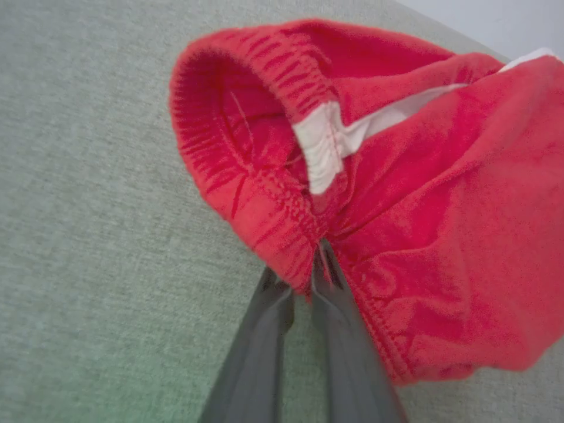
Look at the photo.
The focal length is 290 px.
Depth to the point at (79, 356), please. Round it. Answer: 9 cm.
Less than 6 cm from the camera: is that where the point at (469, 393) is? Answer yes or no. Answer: No.
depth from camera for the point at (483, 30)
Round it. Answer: 43 cm.
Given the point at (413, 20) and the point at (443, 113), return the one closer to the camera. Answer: The point at (443, 113).
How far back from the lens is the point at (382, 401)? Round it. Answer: 5 cm.
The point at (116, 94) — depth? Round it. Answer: 13 cm.
